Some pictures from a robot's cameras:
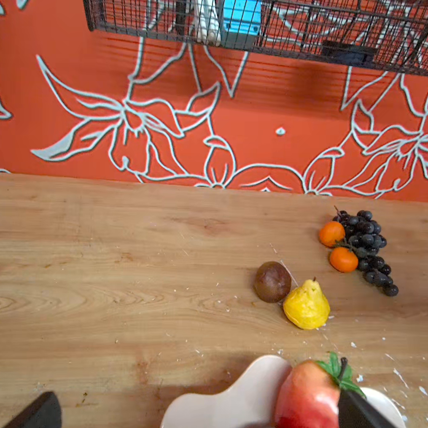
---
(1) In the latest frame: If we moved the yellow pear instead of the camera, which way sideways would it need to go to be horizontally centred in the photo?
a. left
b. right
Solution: a
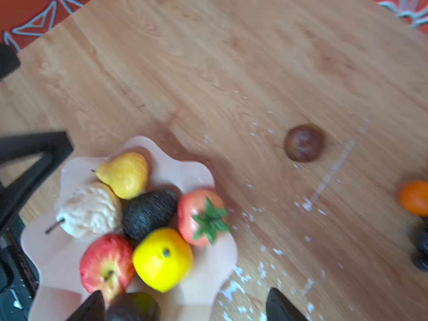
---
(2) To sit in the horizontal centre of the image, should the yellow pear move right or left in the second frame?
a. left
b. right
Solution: b
